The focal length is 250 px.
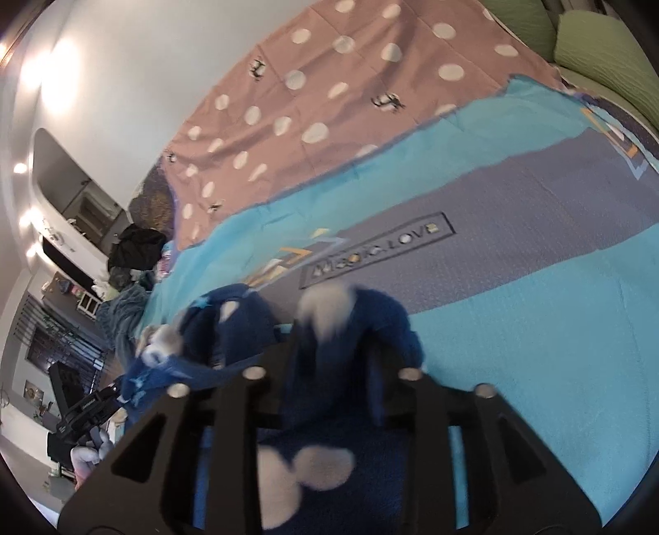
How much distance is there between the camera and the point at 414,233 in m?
0.225

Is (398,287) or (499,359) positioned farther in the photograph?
(398,287)

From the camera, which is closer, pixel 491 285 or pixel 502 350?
pixel 502 350

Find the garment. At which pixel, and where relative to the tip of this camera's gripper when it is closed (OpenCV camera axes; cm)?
(231, 325), offset (-9.8, 2.6, 9.9)

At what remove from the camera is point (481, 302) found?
0.146m

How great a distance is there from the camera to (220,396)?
0.064 metres

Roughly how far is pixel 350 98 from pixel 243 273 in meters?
0.507

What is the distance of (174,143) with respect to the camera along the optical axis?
0.932m

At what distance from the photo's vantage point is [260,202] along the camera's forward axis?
594 millimetres

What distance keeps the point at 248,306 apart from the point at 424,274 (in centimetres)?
16.6

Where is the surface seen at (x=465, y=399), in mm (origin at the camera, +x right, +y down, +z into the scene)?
(44, 45, 64)

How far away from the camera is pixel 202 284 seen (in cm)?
54.5

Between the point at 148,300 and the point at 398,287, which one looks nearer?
the point at 398,287

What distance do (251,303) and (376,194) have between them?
10.76 inches

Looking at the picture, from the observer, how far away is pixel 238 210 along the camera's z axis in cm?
61.6

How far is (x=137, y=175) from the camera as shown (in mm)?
1155

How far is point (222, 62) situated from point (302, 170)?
743 mm

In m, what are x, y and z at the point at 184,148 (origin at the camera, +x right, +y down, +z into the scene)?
(-0.648, -0.503, 0.910)
